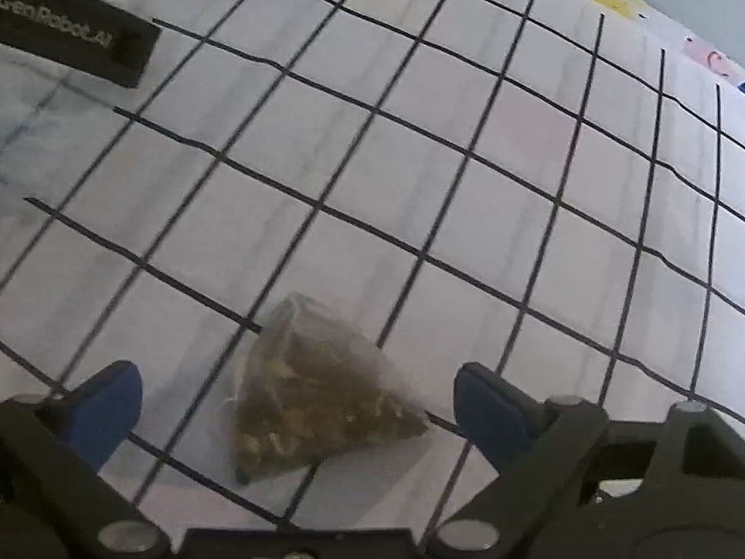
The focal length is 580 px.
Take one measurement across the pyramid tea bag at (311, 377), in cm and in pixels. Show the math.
True span: about 5.0 cm
Edges: (289, 295), (334, 457)
Span in pixels = sqrt((334 - 289)^2 + (457 - 295)^2) = 168 px
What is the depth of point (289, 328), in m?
0.167
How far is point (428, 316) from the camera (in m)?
0.177
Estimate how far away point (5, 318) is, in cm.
16.6
